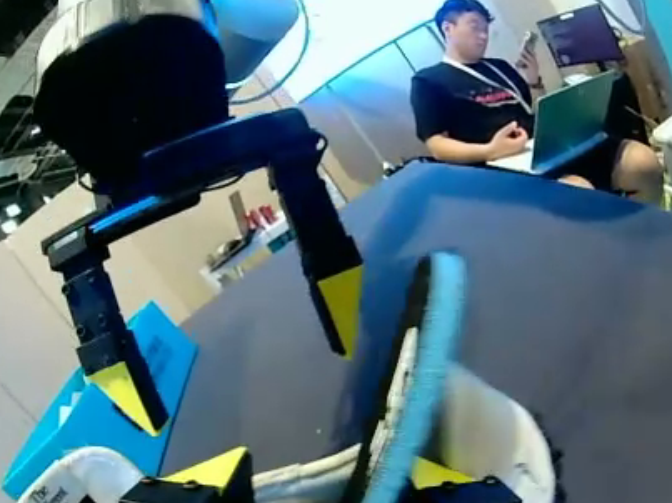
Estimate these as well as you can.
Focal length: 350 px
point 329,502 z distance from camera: 12.5 cm
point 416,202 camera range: 63.6 cm
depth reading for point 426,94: 120.3 cm
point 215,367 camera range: 51.8 cm
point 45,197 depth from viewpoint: 549.3 cm
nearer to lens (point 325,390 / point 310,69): point 325,390
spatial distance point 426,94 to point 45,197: 765.6 cm
